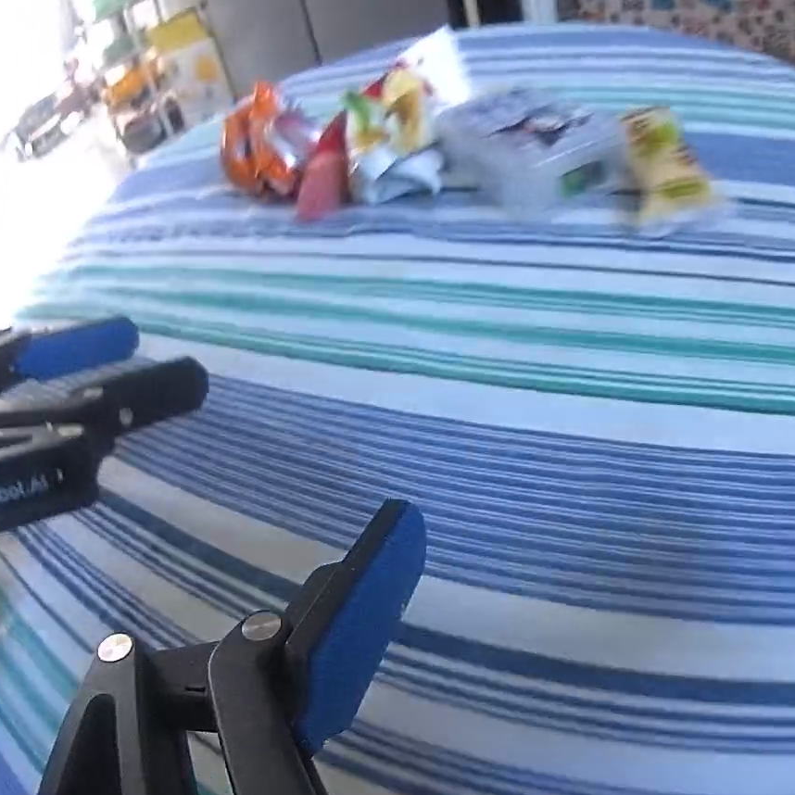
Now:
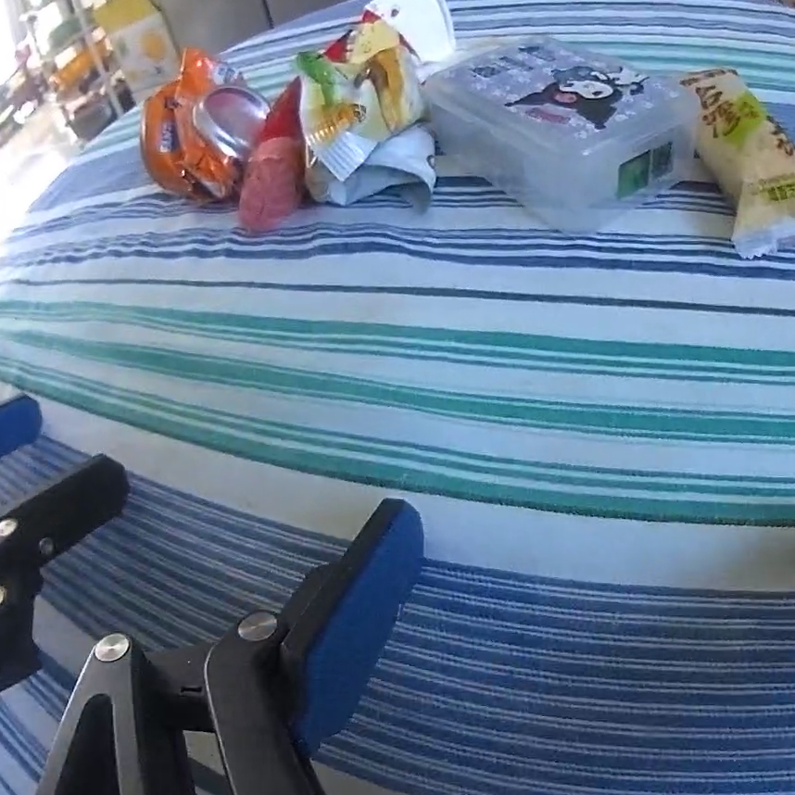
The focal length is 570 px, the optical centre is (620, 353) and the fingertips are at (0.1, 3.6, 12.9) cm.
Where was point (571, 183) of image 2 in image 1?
[529, 189]
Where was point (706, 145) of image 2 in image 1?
[633, 162]
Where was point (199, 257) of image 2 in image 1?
[262, 237]
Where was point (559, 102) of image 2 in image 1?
[526, 132]
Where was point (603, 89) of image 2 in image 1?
[558, 122]
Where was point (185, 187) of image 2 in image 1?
[256, 186]
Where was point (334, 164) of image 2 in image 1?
[367, 171]
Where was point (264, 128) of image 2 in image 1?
[318, 145]
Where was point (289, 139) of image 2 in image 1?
[337, 154]
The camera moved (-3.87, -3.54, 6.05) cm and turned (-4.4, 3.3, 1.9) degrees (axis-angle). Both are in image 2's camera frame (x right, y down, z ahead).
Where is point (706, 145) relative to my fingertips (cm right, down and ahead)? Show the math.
In image 1: (633, 162)
Lens distortion: small
Without the rotation = (633, 162) rotated by (4.4, -3.3, -1.9) degrees = (593, 112)
Shift in x = 593 - 706 = -113 px
Pixels from centre = 593 - 620 = -27 px
Depth = (focal length * move right - pixels from centre * move ahead) / shift = (570 * (-3.87) - (-27) * 6.05) / (-113) = (-2205.9 - (-163.35)) / (-113) = -2042.55 / (-113) = 18.1 cm
Right of the camera ~ 2.9 cm
Down from the camera ~ -7.0 cm
From the fingertips = (right, down, depth) - fingertips = (2.9, -7.0, 18.1) - (0.1, 3.6, 12.9) = (2.8, -10.6, 5.2) cm
Would closing now pinch that exact spot? no
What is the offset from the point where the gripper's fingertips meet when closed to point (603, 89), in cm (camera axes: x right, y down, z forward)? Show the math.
In image 1: (558, 122)
Lens distortion: significant, but it mostly cancels in the depth
Without the rotation = (558, 122) rotated by (4.4, -3.3, -1.9) degrees = (513, 70)
Shift in x = 513 - 603 = -90 px
Pixels from centre = 513 - 620 = -107 px
Depth = (focal length * move right - pixels from centre * move ahead) / shift = (570 * (-3.87) - (-107) * 6.05) / (-90) = (-2205.9 - (-647.35)) / (-90) = -1558.55 / (-90) = 17.3 cm
Right of the camera ~ -0.6 cm
Down from the camera ~ -8.7 cm
From the fingertips = (right, down, depth) - fingertips = (-0.6, -8.7, 17.3) - (0.1, 3.6, 12.9) = (-0.7, -12.3, 4.4) cm
Would closing now pinch that exact spot? no
